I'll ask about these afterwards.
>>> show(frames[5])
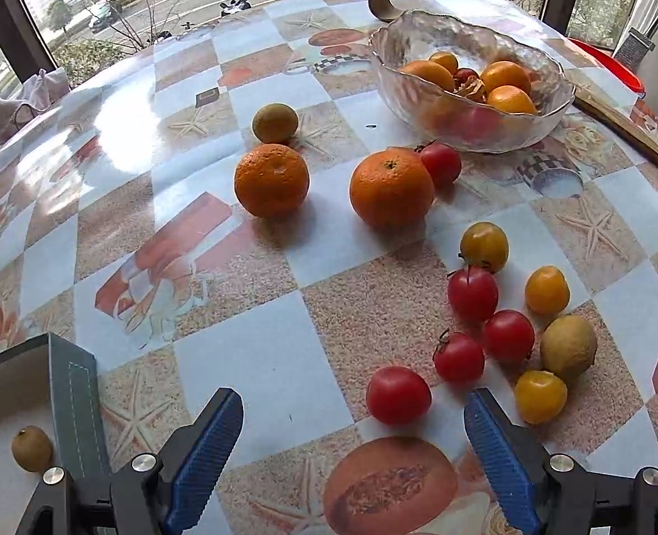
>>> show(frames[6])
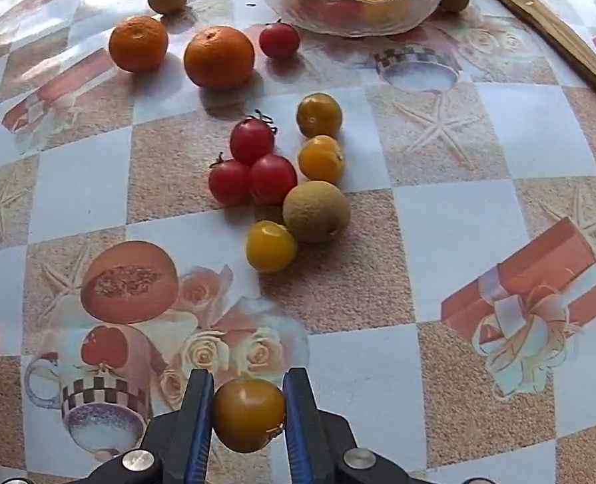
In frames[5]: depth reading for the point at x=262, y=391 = 5.3 inches.
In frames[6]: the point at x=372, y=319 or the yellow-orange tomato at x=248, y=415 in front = The yellow-orange tomato at x=248, y=415.
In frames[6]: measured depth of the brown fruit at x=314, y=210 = 6.5 inches.
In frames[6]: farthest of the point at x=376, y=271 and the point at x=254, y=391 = The point at x=376, y=271.
